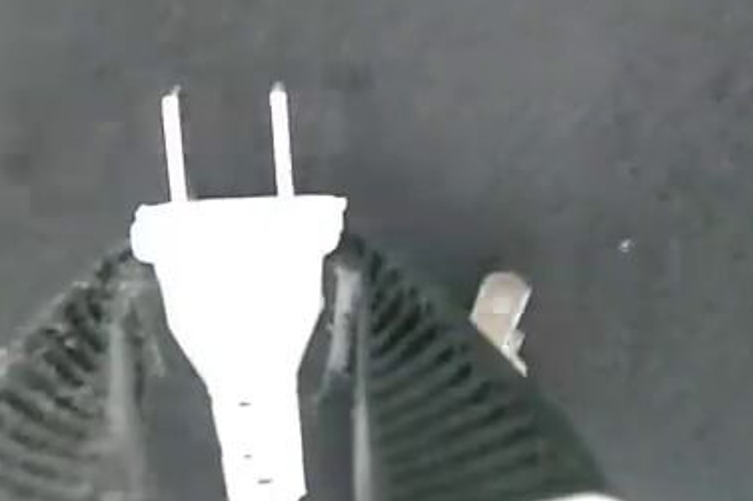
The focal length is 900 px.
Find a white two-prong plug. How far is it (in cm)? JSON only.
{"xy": [238, 296], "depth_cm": 11.4}
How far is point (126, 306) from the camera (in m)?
0.108
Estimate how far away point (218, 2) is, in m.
0.127
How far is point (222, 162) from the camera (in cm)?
13.4
